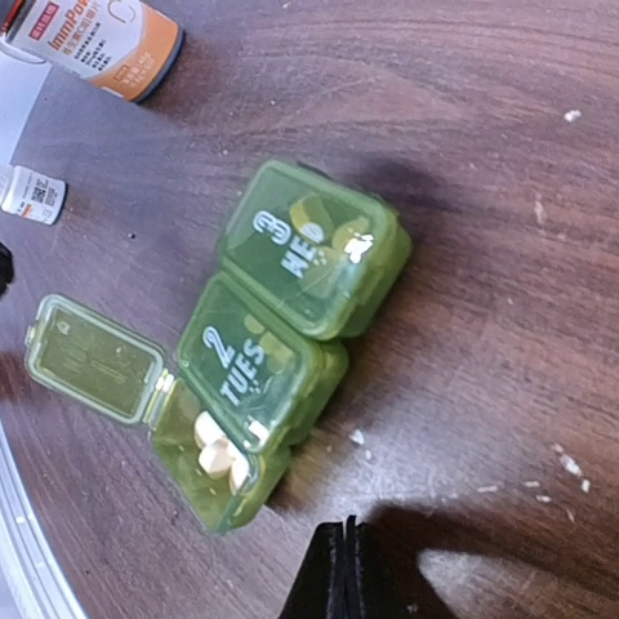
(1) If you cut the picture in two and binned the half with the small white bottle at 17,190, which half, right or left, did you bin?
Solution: Left.
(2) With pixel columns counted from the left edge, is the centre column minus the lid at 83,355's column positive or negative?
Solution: Positive.
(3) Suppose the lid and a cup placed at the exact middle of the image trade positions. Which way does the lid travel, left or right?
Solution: Right.
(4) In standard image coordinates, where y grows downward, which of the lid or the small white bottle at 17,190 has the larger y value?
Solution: The lid.
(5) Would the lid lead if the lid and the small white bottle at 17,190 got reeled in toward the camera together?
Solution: Yes.
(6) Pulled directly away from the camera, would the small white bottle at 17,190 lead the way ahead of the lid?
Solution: Yes.
